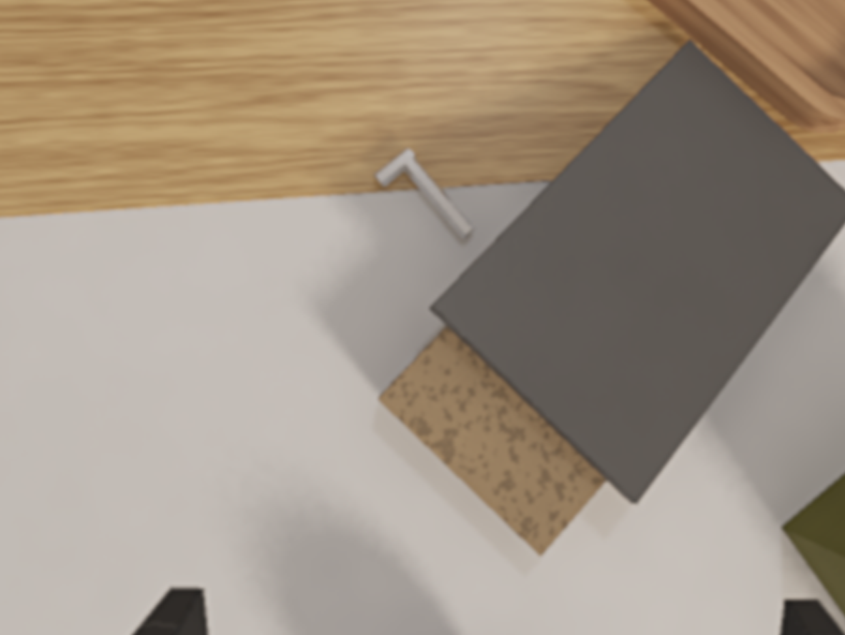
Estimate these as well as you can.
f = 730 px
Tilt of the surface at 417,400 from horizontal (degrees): 0
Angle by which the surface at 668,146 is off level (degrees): 10
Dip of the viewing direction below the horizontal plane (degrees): 87
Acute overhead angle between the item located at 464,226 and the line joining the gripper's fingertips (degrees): 48
